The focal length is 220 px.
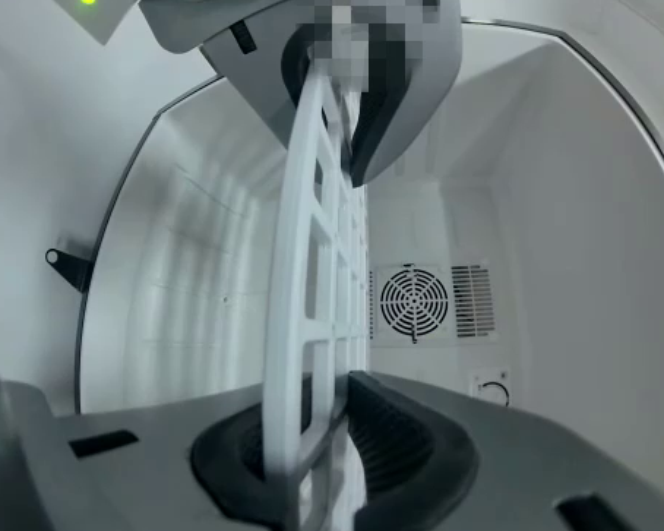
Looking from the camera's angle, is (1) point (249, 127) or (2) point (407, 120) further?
(1) point (249, 127)

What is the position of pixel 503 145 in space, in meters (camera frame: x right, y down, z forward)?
(0.203, -0.143, 0.201)

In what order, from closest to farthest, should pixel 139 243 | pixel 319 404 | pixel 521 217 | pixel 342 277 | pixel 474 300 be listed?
pixel 319 404 → pixel 342 277 → pixel 139 243 → pixel 521 217 → pixel 474 300

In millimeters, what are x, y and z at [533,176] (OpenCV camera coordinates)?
(204, -91, 167)

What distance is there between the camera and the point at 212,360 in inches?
9.20

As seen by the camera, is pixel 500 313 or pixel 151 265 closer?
pixel 151 265

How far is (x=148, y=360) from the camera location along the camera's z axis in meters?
0.16

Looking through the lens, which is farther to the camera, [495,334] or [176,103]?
[495,334]

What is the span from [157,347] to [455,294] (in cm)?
33.6

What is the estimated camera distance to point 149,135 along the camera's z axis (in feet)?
0.60

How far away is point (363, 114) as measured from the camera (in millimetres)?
86

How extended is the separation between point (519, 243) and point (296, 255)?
28.1 centimetres

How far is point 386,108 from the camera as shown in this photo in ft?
0.25

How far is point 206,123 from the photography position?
0.651ft

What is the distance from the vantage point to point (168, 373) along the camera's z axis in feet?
0.59

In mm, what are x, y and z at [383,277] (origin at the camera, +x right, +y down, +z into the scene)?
(69, 16, 287)

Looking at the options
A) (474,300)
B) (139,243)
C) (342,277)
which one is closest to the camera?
(342,277)

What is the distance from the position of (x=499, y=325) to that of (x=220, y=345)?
0.35 metres

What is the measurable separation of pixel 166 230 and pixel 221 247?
78mm

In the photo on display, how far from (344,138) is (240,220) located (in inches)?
9.11

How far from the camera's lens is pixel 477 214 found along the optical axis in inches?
10.60

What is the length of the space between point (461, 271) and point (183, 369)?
0.35 meters

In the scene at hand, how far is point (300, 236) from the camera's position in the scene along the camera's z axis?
6.4 cm
